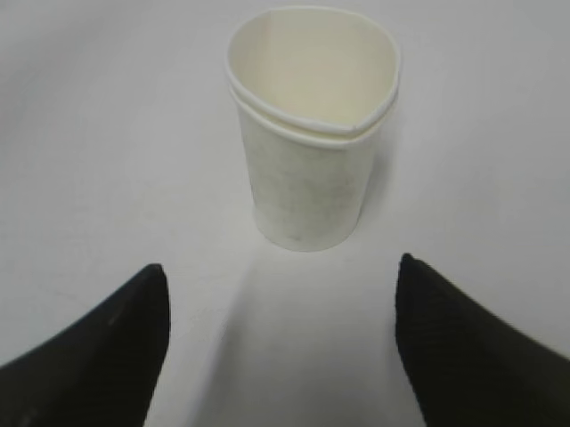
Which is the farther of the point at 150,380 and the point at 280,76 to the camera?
the point at 280,76

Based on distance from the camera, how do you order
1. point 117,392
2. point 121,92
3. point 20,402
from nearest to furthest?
1. point 20,402
2. point 117,392
3. point 121,92

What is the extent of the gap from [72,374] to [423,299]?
0.08 metres

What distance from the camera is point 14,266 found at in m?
0.21

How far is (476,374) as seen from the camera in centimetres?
8.2

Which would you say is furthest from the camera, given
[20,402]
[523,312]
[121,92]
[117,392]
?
[121,92]

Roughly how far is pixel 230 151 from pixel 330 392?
145mm

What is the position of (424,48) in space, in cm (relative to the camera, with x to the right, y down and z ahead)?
(10.3, -11.1, 32.8)

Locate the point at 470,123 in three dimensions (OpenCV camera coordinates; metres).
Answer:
(0.113, -0.046, 0.271)

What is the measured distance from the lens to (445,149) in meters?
0.26

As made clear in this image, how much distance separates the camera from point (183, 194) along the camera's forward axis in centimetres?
23.6

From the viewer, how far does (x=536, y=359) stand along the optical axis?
75 mm

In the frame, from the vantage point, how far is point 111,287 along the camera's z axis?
7.86 inches

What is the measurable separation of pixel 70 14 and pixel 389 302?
352 millimetres

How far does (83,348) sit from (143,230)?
14.6 cm

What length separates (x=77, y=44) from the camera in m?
0.34

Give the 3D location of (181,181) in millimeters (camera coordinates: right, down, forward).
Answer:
(-59, -9, 243)

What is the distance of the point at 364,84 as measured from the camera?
18.0 cm

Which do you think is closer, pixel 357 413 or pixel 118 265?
pixel 357 413

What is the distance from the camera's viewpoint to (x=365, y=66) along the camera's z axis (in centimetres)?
17.8

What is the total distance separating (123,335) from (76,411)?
0.79 inches

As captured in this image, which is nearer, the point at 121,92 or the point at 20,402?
the point at 20,402

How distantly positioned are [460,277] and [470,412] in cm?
12.5
